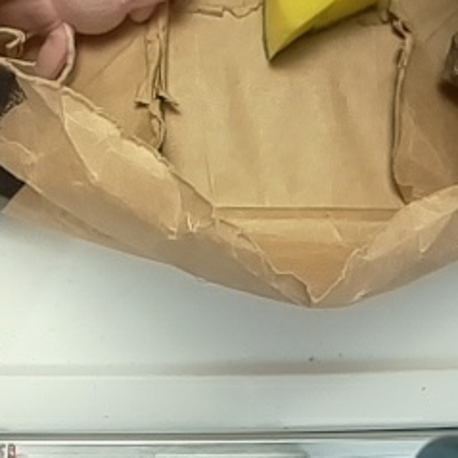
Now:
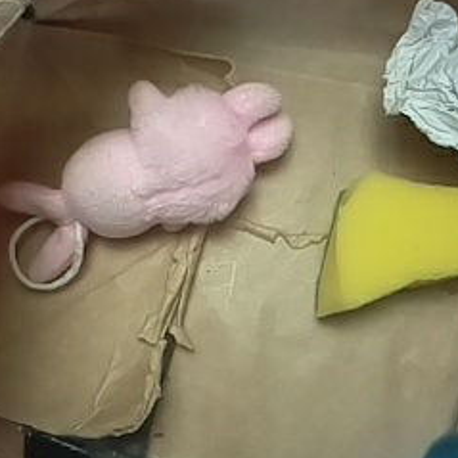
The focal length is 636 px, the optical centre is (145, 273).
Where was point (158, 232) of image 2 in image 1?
[130, 24]
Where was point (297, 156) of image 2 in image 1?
out of view
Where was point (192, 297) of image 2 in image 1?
[169, 69]
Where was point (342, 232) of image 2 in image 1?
out of view
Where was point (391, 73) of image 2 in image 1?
out of view
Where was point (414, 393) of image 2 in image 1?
[356, 104]
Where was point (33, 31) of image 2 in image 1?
out of view
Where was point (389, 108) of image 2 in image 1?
out of view
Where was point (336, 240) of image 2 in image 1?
out of view
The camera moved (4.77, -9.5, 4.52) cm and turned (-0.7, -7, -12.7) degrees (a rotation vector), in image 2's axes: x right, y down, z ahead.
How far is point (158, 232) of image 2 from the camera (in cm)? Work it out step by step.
Match in image 1: (130, 24)
Lens distortion: small
Corrected for the turn = (130, 24) rotated by (0.7, 7, 12.7) degrees = (264, 24)
Shift in y = 24 − 232 = -208 px
Pixels from centre = 24 − 273 = -249 px
Depth = (focal length × move down − pixels from centre × move ahead) ÷ shift = (636 × (-9.5) − (-249) × 4.52) ÷ (-208) = (-6042 − (-1125.48)) ÷ (-208) = -4916.52 ÷ (-208) = 23.6 cm
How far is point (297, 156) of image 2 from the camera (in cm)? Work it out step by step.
Match in image 1: out of view, so can't triangulate
Estimated depth ≈ 23.5 cm
